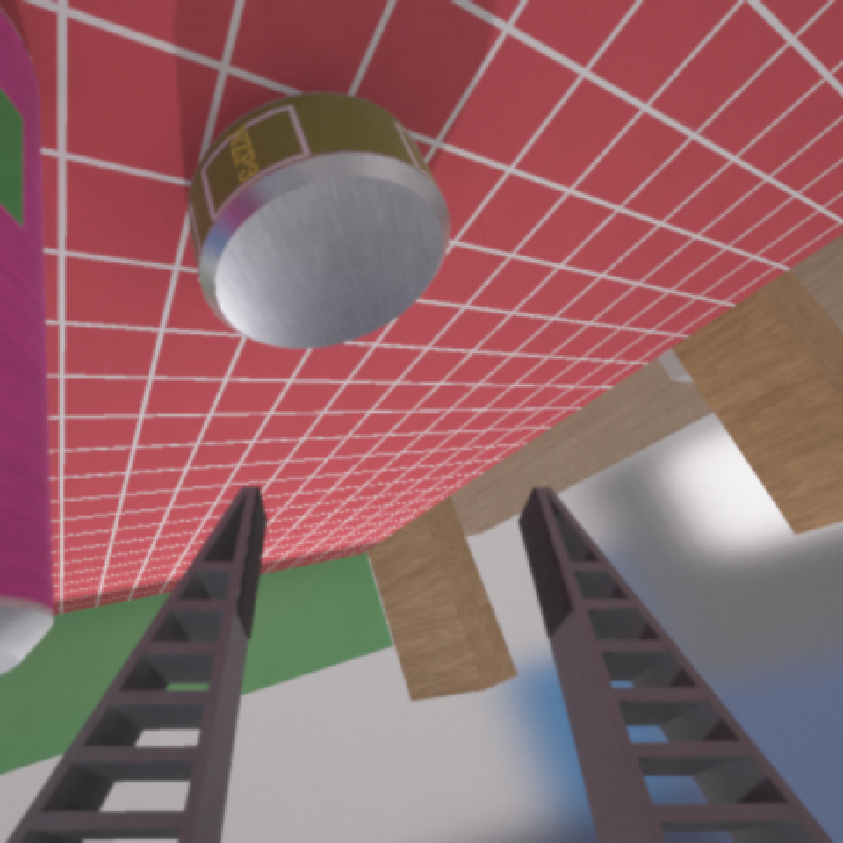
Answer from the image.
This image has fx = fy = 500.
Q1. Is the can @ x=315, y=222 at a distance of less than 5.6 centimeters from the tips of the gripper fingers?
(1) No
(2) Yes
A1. 1

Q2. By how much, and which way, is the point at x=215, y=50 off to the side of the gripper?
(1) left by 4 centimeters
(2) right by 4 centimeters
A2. 1

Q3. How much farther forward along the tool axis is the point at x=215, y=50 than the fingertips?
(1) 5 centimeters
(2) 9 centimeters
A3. 2

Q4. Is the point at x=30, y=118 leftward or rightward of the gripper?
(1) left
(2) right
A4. 1

